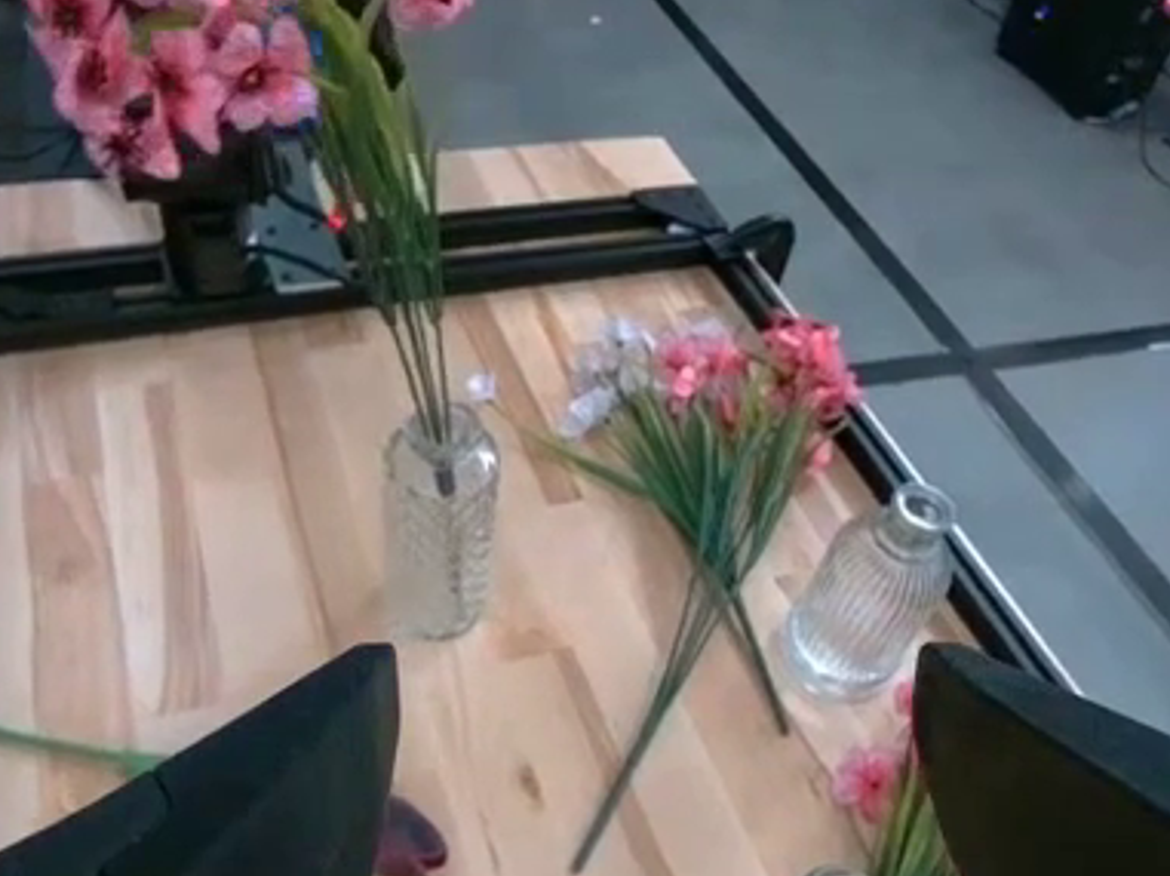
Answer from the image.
Could a parallel gripper set to 40 millimetres close around the vase at [440, 493]?
no

